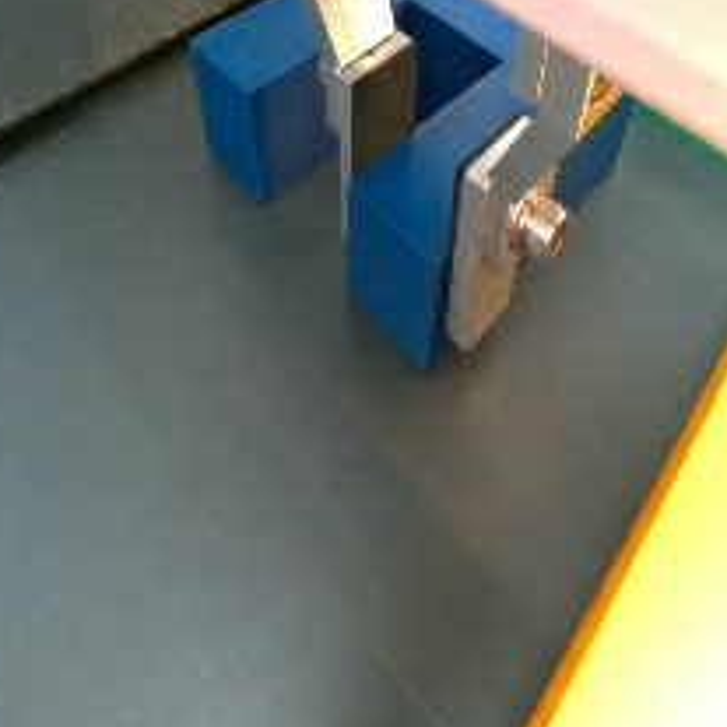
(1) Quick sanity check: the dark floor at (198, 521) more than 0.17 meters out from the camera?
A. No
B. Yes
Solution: A.
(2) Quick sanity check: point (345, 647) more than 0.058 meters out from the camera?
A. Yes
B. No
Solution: A.
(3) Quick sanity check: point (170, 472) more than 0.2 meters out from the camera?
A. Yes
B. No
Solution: B.
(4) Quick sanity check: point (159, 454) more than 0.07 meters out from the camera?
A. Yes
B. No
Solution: A.
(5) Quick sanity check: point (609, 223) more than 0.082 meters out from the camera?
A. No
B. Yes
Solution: B.
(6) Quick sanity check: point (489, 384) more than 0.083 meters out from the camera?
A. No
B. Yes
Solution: B.
